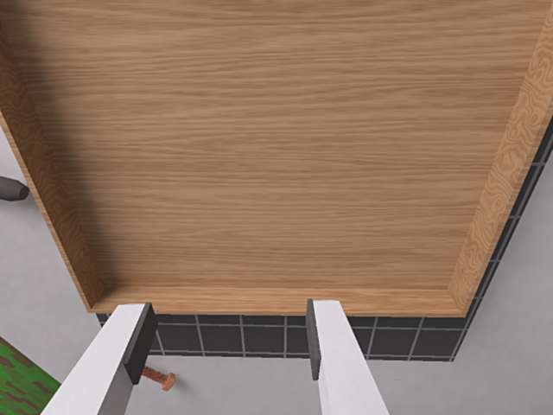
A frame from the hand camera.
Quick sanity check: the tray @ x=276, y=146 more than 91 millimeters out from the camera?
Yep.
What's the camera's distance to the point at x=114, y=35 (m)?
0.179
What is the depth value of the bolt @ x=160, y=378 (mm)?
343
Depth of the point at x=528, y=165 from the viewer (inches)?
7.3
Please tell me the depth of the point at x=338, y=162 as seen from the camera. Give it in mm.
215
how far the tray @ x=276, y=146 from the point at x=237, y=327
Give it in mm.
189
